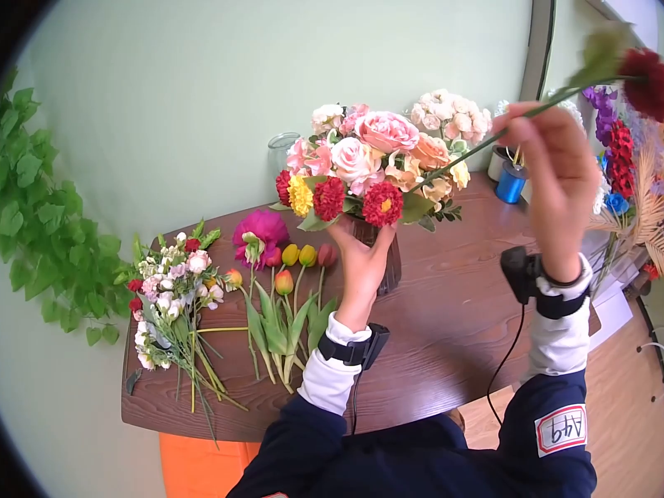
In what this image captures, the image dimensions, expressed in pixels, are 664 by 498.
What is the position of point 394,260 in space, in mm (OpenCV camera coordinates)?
(114, 21, 460)

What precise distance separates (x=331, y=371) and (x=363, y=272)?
13.5 centimetres

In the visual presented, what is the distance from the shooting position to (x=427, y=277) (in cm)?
49.8

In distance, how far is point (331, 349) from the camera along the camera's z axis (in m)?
0.304

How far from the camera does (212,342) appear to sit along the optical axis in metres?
0.472

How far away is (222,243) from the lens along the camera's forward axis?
2.145ft

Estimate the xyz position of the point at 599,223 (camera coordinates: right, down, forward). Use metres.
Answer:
(0.836, -0.089, 0.466)

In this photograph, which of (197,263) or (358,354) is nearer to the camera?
(358,354)

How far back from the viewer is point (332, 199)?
0.770 ft

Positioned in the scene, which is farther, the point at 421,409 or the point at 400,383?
the point at 400,383

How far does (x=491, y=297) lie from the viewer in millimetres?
437

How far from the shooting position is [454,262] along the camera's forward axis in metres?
0.514

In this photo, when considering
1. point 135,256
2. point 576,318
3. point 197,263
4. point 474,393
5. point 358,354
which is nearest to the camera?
point 576,318

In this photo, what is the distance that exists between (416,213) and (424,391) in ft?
0.988

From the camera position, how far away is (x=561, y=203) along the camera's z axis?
0.112 meters

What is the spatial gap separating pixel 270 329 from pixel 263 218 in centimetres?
24.8

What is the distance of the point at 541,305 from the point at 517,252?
0.060 m

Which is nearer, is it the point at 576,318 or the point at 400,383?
the point at 576,318

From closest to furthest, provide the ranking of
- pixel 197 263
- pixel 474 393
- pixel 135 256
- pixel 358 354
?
pixel 358 354, pixel 474 393, pixel 197 263, pixel 135 256

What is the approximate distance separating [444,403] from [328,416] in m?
0.196

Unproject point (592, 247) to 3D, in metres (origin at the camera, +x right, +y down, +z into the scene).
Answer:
(1.008, -0.016, 0.606)

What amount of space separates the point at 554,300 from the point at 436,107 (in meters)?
0.438

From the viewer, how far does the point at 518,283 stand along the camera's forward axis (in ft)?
0.687
